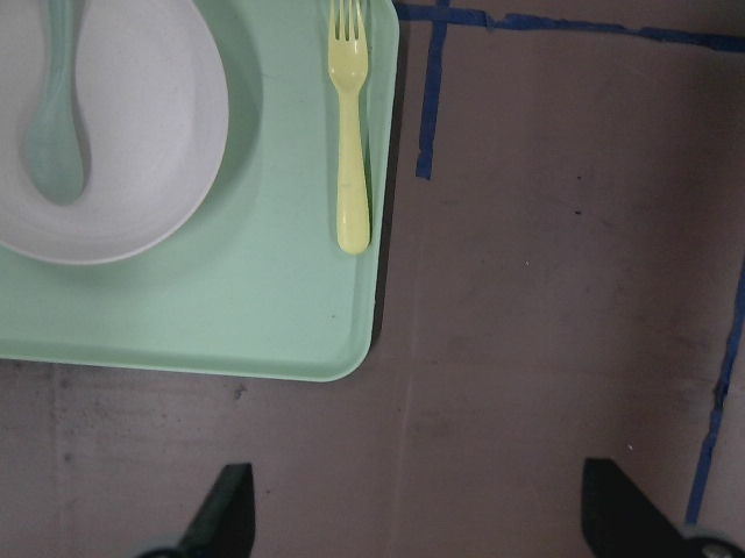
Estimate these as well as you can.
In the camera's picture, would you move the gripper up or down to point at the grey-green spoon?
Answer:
Head up to aim at the grey-green spoon.
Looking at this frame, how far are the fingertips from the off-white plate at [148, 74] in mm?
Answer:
I'd put it at 304 millimeters.
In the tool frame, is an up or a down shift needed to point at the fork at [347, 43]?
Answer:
It's up.
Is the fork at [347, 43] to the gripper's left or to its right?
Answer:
Going by the photo, left.
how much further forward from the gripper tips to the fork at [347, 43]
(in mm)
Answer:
Around 196 millimeters to go.
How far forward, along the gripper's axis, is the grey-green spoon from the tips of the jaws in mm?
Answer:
Around 194 millimeters forward.
